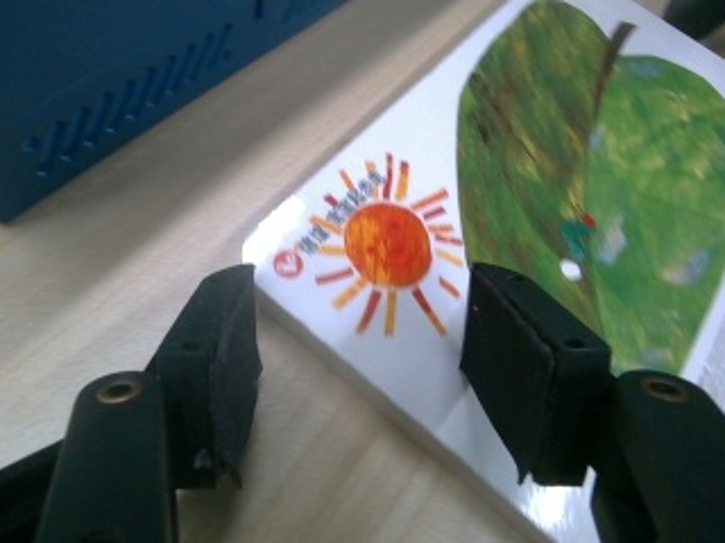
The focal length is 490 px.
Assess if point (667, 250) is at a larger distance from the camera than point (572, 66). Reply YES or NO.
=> NO
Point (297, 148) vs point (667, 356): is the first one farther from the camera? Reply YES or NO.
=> YES
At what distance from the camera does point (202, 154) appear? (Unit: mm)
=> roughly 130 mm
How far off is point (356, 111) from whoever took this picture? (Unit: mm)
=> roughly 151 mm
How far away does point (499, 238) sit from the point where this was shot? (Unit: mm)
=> roughly 134 mm
